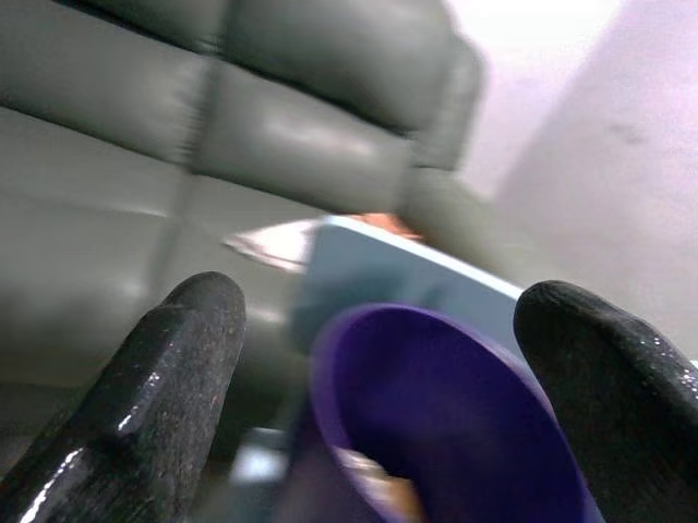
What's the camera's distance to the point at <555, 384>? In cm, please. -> About 8.7 centimetres.
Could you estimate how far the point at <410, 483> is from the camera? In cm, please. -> Roughly 57.3 centimetres from the viewpoint.
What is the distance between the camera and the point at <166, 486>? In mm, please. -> 65 millimetres or so.
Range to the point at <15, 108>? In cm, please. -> Maybe 82.1 centimetres.
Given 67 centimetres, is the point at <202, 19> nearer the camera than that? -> No.
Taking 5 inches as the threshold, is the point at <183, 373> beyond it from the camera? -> No.
